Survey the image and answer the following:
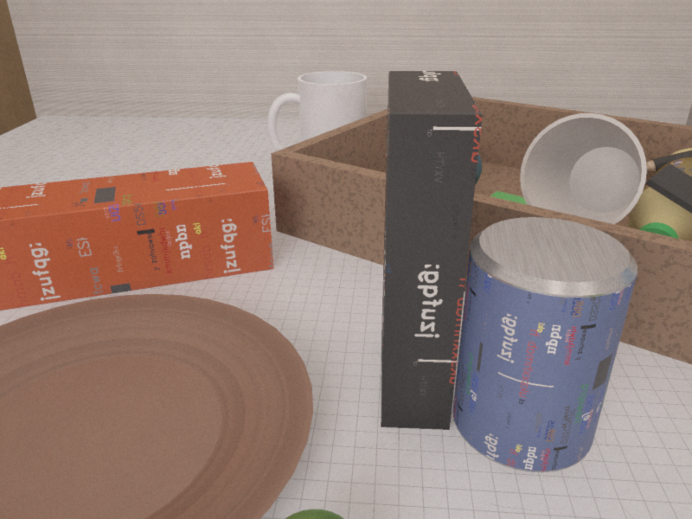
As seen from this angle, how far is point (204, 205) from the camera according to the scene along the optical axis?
1.428 ft

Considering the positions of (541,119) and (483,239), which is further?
(541,119)

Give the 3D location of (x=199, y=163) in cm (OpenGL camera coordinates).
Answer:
(-18.0, 11.7, -71.5)

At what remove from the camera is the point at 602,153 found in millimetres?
494

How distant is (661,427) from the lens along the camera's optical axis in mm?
318

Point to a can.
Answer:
[539,340]

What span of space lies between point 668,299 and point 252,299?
0.28 m

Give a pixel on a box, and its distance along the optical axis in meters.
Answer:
(426, 243), 0.264 meters

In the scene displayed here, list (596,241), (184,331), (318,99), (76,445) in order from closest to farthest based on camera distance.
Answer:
1. (596,241)
2. (76,445)
3. (184,331)
4. (318,99)

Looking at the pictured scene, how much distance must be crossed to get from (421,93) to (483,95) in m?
0.64

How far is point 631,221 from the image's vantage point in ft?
1.59

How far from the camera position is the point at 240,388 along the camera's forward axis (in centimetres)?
33.6

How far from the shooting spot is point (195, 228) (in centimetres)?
44.1

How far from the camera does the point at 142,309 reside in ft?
1.30

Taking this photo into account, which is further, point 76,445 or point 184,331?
point 184,331

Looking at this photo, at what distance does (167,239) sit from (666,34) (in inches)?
29.23

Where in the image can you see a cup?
(585, 168)

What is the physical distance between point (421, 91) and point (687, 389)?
240 mm

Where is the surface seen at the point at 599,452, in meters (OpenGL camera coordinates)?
(0.132, -0.100, -0.302)

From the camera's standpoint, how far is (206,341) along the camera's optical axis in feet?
1.22
